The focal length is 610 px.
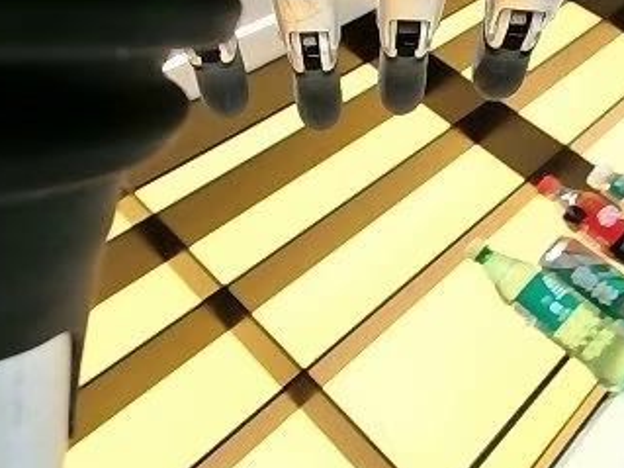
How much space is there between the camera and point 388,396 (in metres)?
0.74

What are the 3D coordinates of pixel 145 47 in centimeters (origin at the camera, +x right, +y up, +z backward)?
(-1.8, 2.0, -6.8)

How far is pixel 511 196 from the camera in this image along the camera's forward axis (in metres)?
0.93

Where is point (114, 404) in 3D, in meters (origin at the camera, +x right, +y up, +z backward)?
(-0.231, -0.200, -0.725)

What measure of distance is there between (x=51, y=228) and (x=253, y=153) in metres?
0.91

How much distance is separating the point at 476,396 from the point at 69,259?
0.73m

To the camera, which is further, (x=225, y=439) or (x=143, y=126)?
(x=225, y=439)

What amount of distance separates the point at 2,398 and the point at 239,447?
681mm

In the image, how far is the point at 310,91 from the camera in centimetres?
17.9

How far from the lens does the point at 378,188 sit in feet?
3.07

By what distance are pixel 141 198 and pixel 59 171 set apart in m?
0.87

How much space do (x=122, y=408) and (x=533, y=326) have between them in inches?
20.46

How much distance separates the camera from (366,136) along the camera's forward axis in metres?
1.00

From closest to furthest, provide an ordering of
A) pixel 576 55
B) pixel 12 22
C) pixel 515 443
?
pixel 12 22 < pixel 515 443 < pixel 576 55

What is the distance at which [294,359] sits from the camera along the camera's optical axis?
76.9 cm

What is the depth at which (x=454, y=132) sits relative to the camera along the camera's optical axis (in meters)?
1.02

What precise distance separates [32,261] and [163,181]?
88.1 cm

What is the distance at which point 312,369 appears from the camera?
2.496 feet

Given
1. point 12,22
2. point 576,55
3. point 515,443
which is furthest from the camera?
point 576,55

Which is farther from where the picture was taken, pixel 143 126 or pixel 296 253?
pixel 296 253

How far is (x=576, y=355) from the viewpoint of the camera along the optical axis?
0.70 m

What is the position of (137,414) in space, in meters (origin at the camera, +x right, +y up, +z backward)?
(-0.203, -0.211, -0.721)
